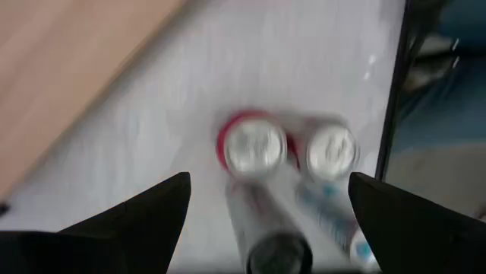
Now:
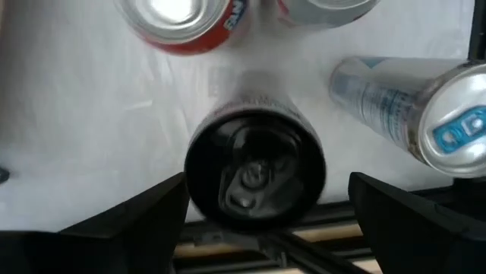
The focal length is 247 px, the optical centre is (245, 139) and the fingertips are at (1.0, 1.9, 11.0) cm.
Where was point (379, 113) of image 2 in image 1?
[331, 226]
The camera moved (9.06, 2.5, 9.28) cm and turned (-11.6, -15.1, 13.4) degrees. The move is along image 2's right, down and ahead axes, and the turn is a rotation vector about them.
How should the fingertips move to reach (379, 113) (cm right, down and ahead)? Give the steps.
In image 1: (331, 226)
Lens distortion: small
Without the rotation = (331, 226) rotated by (11.6, 15.1, -13.4) degrees = (422, 149)
Shift in x = 422 - 379 = 43 px
Pixels from centre = 422 - 245 = 177 px
Depth = (focal length × move right - pixels from centre × move ahead) / shift = (247 × 9.06 - 177 × 9.28) / 43 = (2237.82 - 1642.56) / 43 = 595.26 / 43 = 13.8 cm
Right of the camera = (x - centre x) × depth / focal length = (379 - 245) × 13.8 / 247 = 7.5 cm
Down from the camera = (y - centre y) × depth / focal length = (113 - 139) × 13.8 / 247 = -1.5 cm
Offset = (right, down, depth) - fingertips = (7.5, -1.5, 13.8) - (1.0, 1.9, 11.0) = (6.5, -3.4, 2.8) cm
Between the fingers? no
